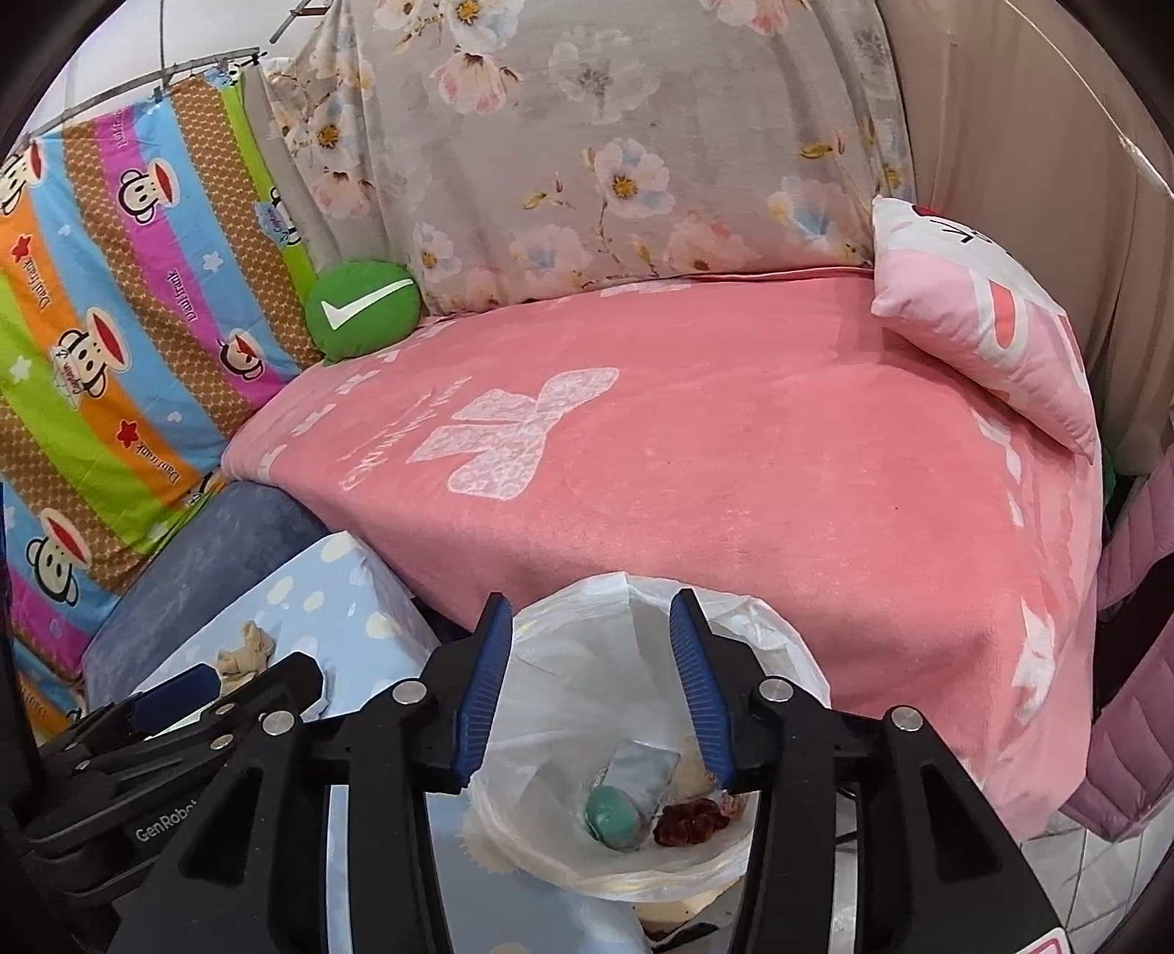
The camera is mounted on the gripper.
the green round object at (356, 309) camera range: 1.09 m
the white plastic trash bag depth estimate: 0.40 m
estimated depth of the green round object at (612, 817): 0.37 m
